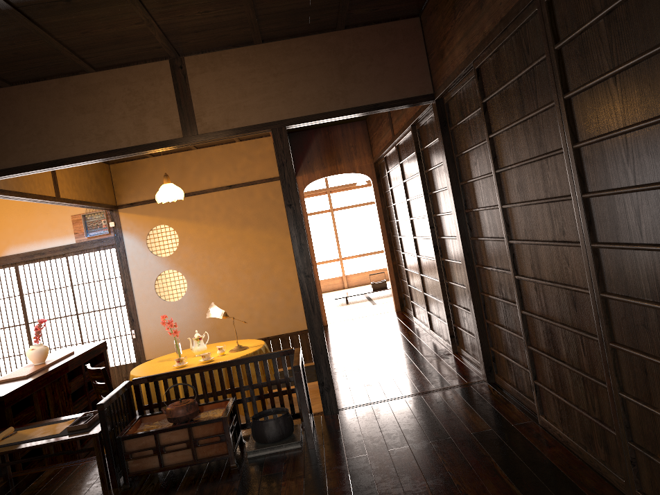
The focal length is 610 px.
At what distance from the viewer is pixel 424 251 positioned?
5.86m

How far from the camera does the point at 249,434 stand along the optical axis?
13.6 ft

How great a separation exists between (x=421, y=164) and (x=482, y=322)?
161cm

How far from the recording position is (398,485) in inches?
116

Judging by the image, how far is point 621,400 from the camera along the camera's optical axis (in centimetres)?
236

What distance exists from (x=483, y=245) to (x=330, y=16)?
5.87 ft

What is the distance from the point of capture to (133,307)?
804 cm

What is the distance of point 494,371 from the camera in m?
4.26

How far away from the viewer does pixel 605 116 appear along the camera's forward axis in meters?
2.08

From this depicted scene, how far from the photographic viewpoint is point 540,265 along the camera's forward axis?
295 cm

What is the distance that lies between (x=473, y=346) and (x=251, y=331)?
3.97 m

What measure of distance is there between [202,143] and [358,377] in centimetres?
229

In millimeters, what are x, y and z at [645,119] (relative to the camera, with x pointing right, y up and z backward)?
(960, 390, -1855)

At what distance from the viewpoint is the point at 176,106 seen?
164 inches

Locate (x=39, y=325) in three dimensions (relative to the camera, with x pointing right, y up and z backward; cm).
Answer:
(-263, -70, -561)

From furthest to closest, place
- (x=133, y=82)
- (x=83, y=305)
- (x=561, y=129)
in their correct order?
(x=83, y=305) → (x=133, y=82) → (x=561, y=129)

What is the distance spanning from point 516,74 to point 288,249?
18.4 feet

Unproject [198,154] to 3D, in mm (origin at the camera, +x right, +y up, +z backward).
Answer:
(-1724, 1225, -8038)

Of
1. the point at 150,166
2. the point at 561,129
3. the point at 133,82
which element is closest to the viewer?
the point at 561,129

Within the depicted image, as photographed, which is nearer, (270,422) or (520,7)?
(520,7)

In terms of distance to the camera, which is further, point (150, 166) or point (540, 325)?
point (150, 166)

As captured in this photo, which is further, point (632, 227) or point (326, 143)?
point (326, 143)

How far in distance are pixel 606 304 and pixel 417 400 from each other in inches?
81.9
